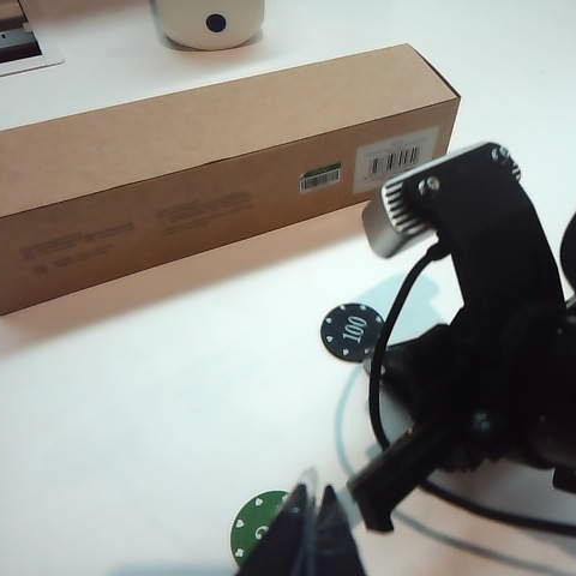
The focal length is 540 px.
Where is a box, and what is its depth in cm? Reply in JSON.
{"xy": [89, 198], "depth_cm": 27.3}
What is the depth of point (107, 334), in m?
0.302
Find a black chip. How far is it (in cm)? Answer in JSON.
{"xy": [351, 329], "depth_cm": 31.7}
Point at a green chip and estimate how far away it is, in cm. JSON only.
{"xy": [252, 522], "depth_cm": 25.3}
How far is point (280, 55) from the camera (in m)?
0.462
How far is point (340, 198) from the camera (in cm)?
36.1
